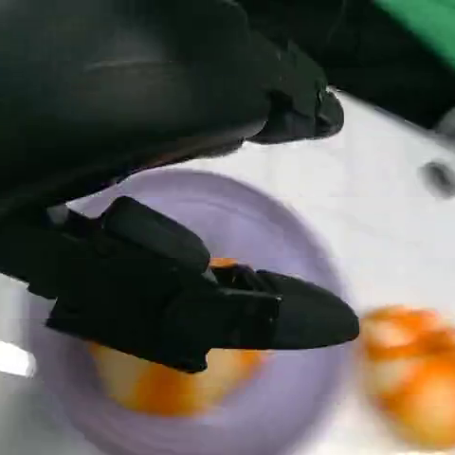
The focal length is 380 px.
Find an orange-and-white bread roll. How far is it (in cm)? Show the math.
Location: (142, 386)
Edges: (100, 379), (240, 384)
Size in the image = √((240 − 100)² + (384 − 379)²) = 140 px
Actual size ≈ 7.6 cm
Distance from the camera = focal length × actual size ÷ size in the image = 380 × 7.6 ÷ 140 = 20.6 cm
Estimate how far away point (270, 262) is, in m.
0.275
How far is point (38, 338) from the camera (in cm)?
19.4
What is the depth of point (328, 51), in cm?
59.6
